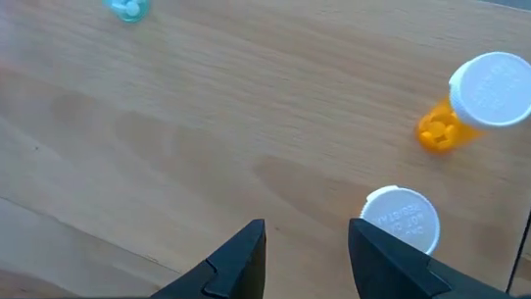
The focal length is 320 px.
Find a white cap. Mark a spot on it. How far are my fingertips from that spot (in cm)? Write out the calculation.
Where the fingertips would meet: pixel (313, 231), depth ≈ 10.9 cm
White cap: pixel (495, 81), depth ≈ 10.8 cm
Ahead = object depth - fingertip depth = 10.8 - 10.9 = -0.1 cm
Right of the fingertips ≈ 6.3 cm
Down from the fingertips ≈ -5.1 cm
Straight-line distance = √(ahead² + right² + down²) = √((-0.1)² + 6.3² + (-5.1)²) = 8.1 cm
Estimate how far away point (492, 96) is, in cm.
10.8
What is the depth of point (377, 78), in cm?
17.7
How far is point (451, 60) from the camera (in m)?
0.17
